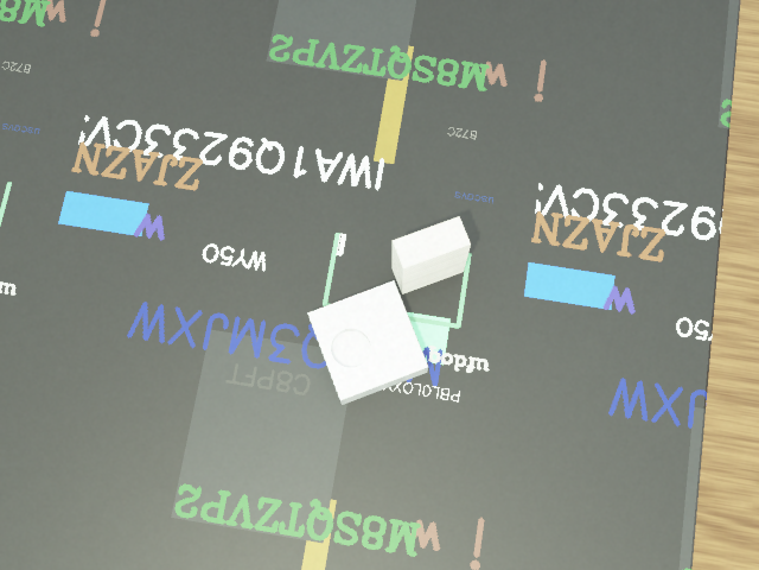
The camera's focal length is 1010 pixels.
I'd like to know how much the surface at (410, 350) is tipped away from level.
0 degrees
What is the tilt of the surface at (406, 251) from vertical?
90 degrees
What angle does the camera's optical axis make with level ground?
76 degrees
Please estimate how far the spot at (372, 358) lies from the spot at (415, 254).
3.5 in
